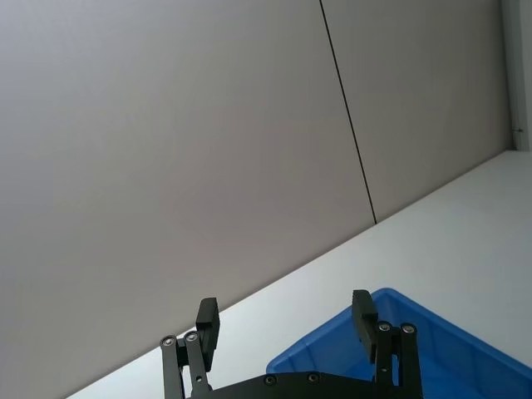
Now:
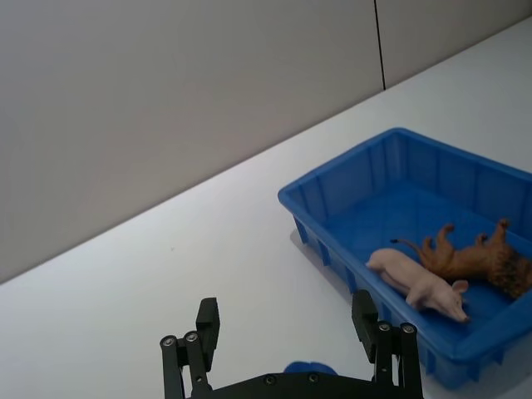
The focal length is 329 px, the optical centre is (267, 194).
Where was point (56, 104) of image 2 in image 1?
[52, 258]
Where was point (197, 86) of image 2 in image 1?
[192, 233]
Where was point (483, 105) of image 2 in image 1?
[473, 250]
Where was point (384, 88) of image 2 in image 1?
[375, 222]
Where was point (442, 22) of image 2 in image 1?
[423, 162]
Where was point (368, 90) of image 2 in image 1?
[360, 224]
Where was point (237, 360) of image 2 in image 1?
out of view
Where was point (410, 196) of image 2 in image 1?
hidden
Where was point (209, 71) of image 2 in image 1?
[204, 219]
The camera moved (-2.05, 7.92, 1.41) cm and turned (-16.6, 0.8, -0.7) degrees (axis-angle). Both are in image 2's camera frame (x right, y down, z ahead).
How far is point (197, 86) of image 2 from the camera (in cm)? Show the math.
Match in image 1: (192, 233)
Lens distortion: small
Without the rotation = (192, 233) rotated by (16.6, -0.8, 0.7) degrees = (187, 136)
Shift in y = 136 − 86 = 50 px
Pixels from centre = 136 − 194 = -58 px
Depth = (focal length × move down − pixels from centre × move ahead) / shift = (329 × 7.92 − (-58) × 1.41) / 50 = (2605.68 − (-81.78)) / 50 = 2687.46 / 50 = 53.7 cm
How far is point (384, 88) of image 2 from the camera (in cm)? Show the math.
Match in image 1: (375, 222)
Lens distortion: small
Without the rotation = (375, 222) rotated by (16.6, -0.8, 0.7) degrees = (372, 127)
Shift in y = 127 − 88 = 39 px
Pixels from centre = 127 − 194 = -67 px
Depth = (focal length × move down − pixels from centre × move ahead) / shift = (329 × 7.92 − (-67) × 1.41) / 39 = (2605.68 − (-94.47)) / 39 = 2700.15 / 39 = 69.2 cm
